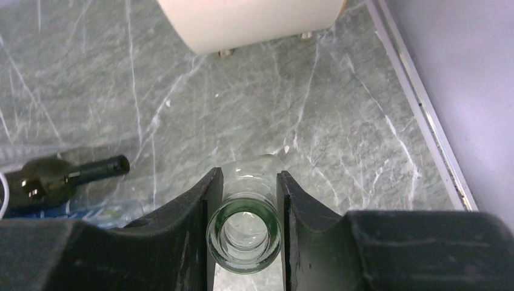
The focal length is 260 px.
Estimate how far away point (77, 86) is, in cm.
41.4
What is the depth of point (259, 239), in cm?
13.9
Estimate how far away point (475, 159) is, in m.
0.387
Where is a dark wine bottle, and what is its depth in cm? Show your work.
Position in the image: (43, 184)
Edges: (60, 159), (69, 199)
Span in pixels = √((69 - 60)² + (199 - 159)²) = 41 px
Actual span ≈ 5.7 cm
Depth = focal length × actual span / span in pixels = 260 × 5.7 / 41 = 36.1 cm
